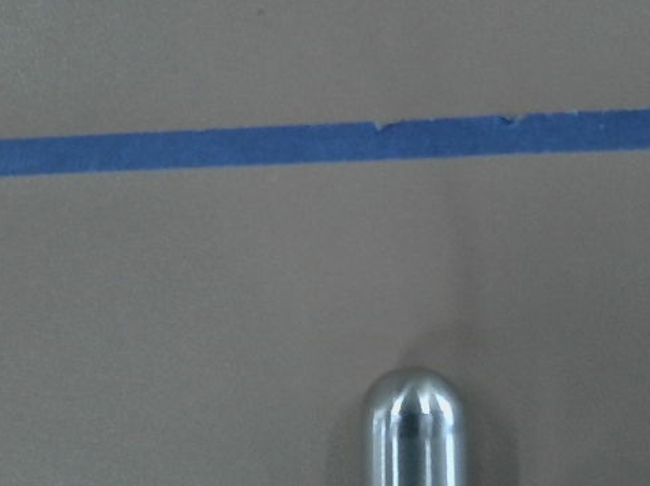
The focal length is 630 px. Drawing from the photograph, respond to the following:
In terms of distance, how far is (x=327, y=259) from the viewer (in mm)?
164

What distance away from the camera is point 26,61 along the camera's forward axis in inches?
6.95

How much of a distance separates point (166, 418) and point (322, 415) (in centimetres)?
4.2

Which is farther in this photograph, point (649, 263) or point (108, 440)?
point (108, 440)

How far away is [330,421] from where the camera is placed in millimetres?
164

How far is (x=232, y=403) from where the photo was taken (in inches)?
6.62

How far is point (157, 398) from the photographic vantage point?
0.17 metres

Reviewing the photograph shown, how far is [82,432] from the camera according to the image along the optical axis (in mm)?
175

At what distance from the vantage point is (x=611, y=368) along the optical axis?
0.15m

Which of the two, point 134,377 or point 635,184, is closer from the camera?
point 635,184

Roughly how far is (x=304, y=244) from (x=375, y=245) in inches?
0.72

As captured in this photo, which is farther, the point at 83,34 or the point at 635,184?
the point at 83,34

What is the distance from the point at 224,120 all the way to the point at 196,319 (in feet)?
0.17

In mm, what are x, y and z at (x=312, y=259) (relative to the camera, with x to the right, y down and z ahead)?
(-3, 4, 165)

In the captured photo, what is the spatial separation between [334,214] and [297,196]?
0.01m

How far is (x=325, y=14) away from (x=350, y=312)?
0.08 m

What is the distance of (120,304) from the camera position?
17.3 centimetres

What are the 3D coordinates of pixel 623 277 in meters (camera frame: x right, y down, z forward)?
(0.074, 0.008, 0.152)

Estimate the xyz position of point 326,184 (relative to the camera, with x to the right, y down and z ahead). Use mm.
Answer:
(0, -15, 164)

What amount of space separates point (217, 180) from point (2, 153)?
60mm

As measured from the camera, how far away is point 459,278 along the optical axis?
0.16 metres
